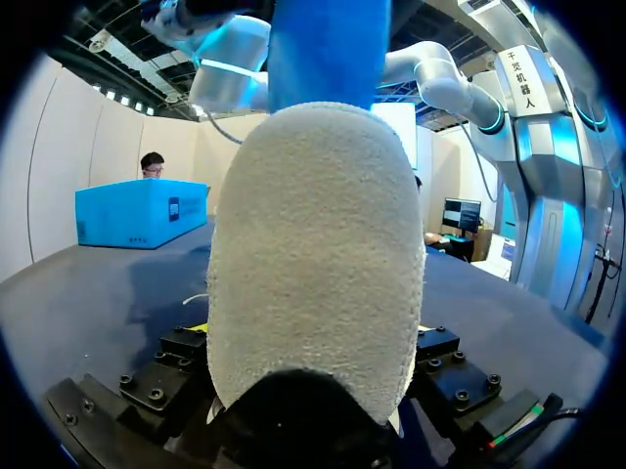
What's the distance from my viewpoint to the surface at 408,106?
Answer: approx. 142.5 cm
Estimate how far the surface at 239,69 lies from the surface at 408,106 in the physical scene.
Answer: approx. 183.2 cm
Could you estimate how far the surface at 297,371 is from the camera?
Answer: approx. 4.1 cm
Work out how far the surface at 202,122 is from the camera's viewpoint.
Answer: approx. 217.4 cm
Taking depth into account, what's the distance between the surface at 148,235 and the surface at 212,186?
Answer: approx. 231.2 cm
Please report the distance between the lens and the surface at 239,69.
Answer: approx. 20.7 cm
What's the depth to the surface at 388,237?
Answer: approx. 4.8 cm
